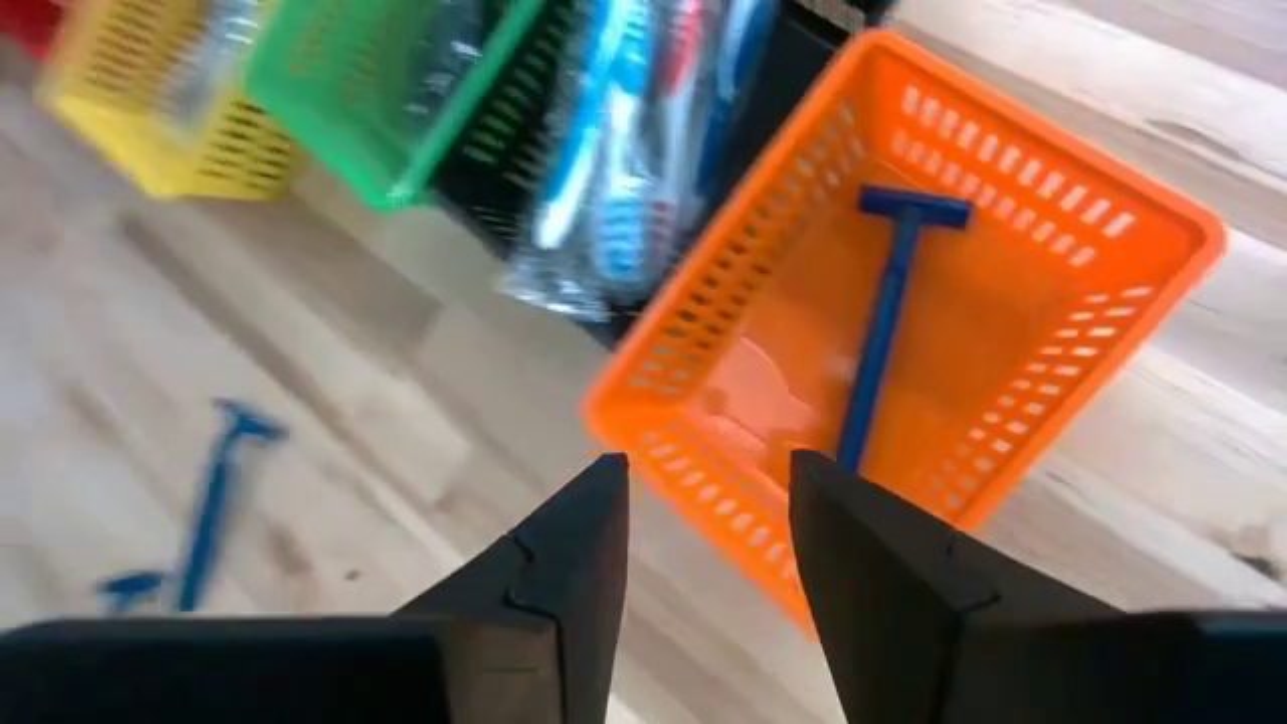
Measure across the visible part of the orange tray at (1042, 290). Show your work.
True size: about 11.2 cm
Edges: (742, 186), (1042, 450)
Apparent size = sqrt((1042 - 742)^2 + (450 - 186)^2) = 400 px
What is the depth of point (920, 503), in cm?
22.0
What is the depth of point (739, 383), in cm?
25.4
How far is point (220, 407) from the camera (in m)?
0.35
